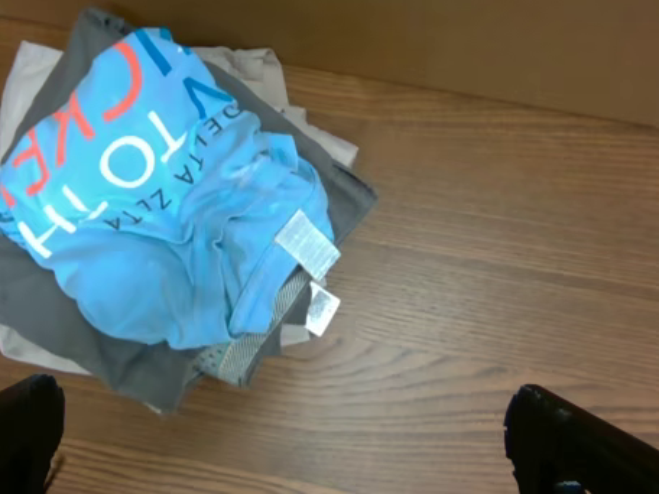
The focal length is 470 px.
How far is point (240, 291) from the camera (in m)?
0.30
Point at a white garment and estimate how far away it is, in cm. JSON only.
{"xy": [252, 65], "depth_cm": 44.7}
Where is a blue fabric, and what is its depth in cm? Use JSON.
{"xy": [149, 191], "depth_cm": 33.3}
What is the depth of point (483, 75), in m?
0.42
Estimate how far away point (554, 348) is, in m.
0.42
